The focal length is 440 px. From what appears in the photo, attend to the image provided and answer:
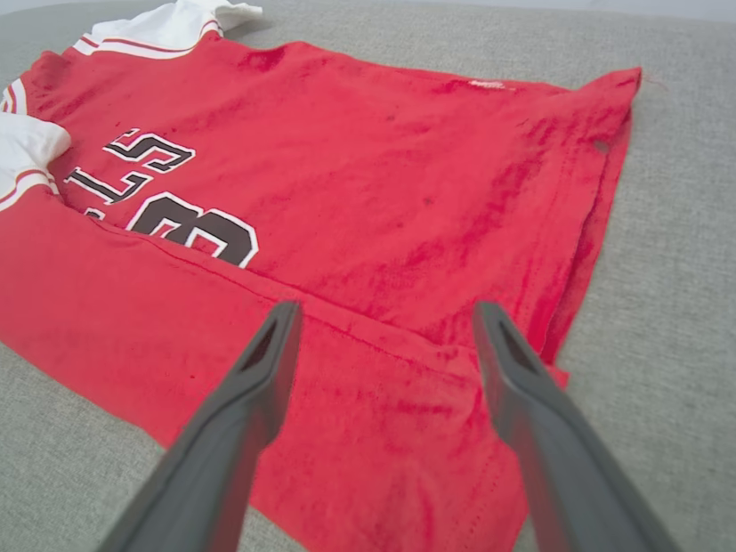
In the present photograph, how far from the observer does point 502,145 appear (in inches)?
8.51

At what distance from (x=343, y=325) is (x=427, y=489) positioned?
2.80 inches

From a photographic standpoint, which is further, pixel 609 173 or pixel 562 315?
pixel 609 173

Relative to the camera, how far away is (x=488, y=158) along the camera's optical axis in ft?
0.705

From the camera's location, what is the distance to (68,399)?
20.1 cm

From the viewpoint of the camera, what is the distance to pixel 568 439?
68 millimetres

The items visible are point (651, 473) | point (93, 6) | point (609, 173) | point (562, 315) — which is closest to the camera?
point (651, 473)

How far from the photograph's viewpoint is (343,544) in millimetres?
143

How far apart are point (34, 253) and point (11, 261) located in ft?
0.050

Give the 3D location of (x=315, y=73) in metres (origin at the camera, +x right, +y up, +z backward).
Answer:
(-0.033, 0.125, -0.273)

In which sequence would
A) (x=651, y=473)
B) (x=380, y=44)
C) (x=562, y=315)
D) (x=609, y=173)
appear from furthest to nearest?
(x=380, y=44) > (x=609, y=173) > (x=562, y=315) > (x=651, y=473)

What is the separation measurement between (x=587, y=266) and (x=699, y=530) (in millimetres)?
99

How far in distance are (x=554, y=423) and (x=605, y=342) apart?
0.108 metres

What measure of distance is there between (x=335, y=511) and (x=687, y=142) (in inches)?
9.00

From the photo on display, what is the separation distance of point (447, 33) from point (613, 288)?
0.718ft

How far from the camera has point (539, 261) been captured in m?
0.178

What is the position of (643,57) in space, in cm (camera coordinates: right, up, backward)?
(16.1, 12.8, -24.8)

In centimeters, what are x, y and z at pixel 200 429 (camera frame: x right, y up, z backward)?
(-2.8, -2.5, -7.1)

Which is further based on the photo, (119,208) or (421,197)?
(119,208)

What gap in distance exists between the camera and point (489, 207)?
0.655 feet

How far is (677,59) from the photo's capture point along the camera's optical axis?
242 mm

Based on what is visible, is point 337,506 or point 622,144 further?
point 622,144

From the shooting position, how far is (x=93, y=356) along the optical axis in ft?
0.664
